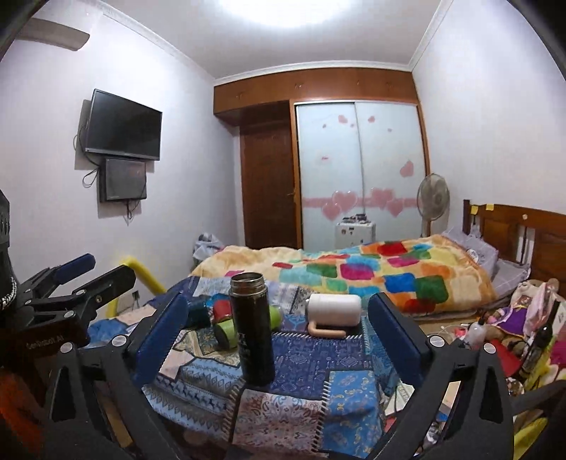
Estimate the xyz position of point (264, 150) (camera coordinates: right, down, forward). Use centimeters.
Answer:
(-18.1, -120.8, 296.2)

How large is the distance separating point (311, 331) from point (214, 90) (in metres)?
2.960

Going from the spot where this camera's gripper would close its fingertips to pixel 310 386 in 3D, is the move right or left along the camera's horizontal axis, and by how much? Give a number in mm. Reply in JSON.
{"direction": "right", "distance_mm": 59}

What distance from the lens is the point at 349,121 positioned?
206.7 centimetres

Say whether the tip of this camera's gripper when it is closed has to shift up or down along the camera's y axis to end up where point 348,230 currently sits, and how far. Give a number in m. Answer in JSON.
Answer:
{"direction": "up", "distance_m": 0.080}

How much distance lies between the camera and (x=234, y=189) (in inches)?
121.09

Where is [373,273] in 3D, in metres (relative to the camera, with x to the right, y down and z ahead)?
(0.447, 0.178, 0.939)

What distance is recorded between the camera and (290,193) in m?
2.965

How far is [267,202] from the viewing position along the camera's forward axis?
10.101ft

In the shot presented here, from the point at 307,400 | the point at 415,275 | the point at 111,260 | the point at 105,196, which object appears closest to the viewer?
the point at 307,400

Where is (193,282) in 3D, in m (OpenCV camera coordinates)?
(-0.399, 0.228, 0.983)

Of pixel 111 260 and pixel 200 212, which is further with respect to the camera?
pixel 200 212

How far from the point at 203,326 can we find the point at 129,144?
135.4cm

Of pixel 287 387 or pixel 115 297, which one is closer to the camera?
pixel 115 297

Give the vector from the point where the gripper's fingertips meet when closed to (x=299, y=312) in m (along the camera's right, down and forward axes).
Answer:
(0.082, 0.248, 0.636)

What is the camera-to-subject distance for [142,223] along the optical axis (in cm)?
144.0

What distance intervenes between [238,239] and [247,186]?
78.3 cm

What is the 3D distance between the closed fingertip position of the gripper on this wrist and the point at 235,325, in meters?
0.226

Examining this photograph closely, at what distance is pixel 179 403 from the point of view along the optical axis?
0.941 ft

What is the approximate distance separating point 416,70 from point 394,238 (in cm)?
201.0

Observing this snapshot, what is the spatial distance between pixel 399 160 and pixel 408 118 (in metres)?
0.544

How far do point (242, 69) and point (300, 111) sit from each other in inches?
36.64

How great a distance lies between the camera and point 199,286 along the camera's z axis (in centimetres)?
95.8

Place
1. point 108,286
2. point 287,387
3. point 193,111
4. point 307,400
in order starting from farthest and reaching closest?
1. point 193,111
2. point 287,387
3. point 307,400
4. point 108,286

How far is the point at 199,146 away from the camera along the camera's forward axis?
7.128 ft

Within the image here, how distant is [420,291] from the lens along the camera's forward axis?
74.5 cm
